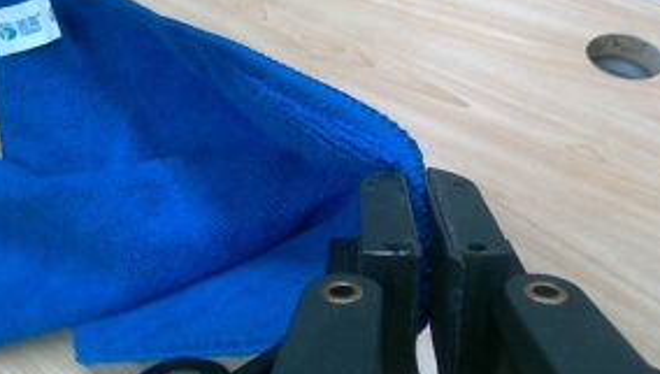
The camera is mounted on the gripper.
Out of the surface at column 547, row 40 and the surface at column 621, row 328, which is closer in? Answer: the surface at column 621, row 328
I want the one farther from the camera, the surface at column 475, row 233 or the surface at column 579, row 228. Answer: the surface at column 579, row 228
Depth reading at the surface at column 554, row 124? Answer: roughly 28.8 centimetres
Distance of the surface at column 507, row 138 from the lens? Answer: roughly 28.4 centimetres
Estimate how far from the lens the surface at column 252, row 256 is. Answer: roughly 23.3 centimetres
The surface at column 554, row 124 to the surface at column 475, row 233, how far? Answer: roughly 23.8 centimetres
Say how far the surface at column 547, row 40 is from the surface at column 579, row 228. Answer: roughly 15.8 centimetres
